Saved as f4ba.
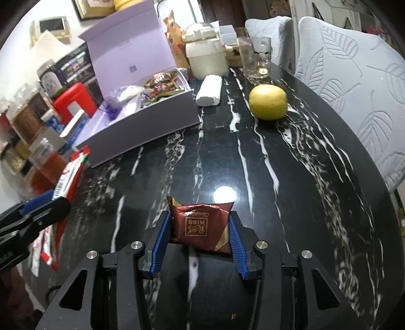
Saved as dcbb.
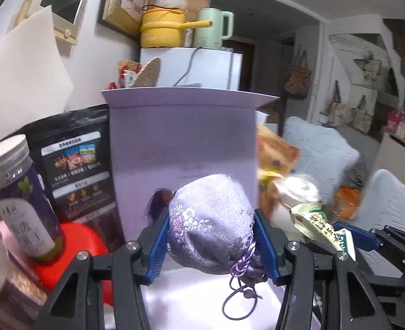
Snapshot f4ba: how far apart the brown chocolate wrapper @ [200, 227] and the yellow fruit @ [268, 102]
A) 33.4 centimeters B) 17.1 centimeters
B
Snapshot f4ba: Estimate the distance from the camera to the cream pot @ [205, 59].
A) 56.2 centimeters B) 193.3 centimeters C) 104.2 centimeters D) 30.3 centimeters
D
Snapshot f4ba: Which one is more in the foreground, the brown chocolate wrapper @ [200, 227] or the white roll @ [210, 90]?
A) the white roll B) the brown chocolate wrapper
B
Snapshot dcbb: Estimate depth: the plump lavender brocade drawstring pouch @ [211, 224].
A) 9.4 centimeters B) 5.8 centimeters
A
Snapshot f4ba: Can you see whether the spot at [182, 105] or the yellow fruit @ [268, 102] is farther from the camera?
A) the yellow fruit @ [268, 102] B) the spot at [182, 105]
B
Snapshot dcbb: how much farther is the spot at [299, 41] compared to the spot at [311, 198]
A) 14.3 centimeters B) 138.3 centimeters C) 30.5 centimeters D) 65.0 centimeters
B
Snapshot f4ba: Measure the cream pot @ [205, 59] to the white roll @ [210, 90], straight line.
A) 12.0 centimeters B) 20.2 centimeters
A
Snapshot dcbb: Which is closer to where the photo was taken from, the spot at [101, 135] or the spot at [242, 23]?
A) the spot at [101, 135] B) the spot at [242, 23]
A
